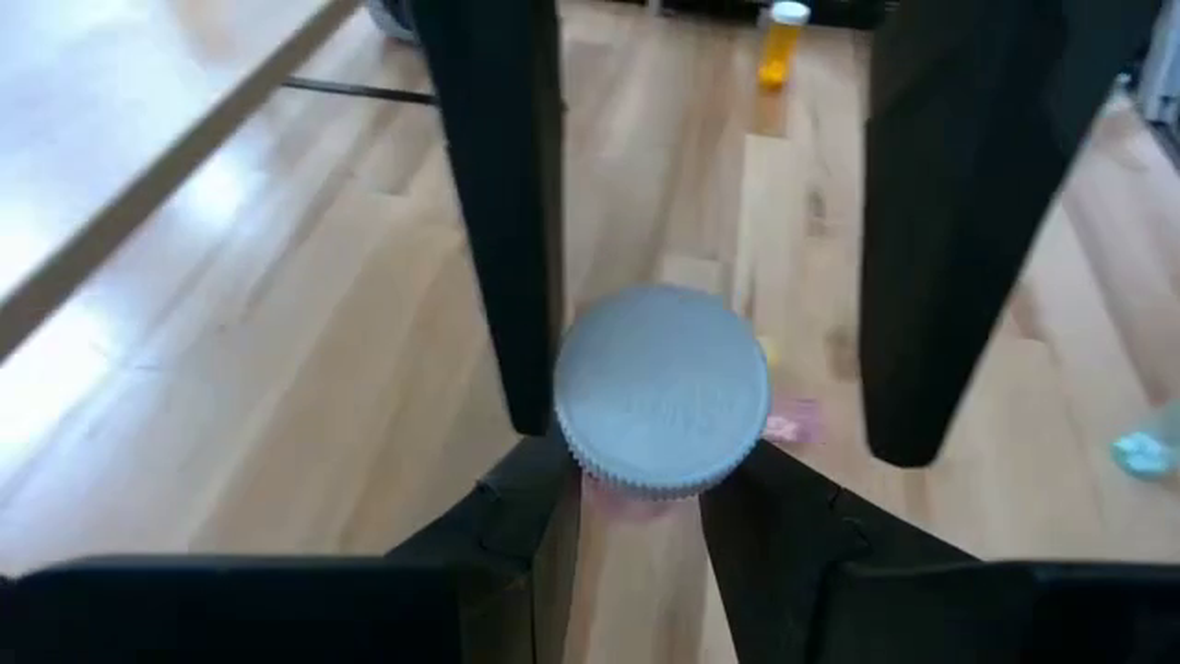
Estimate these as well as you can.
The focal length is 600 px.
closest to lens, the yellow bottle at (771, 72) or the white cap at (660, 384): The white cap
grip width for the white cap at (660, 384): 2.6 centimetres
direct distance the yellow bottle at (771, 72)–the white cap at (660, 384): 49.7 centimetres
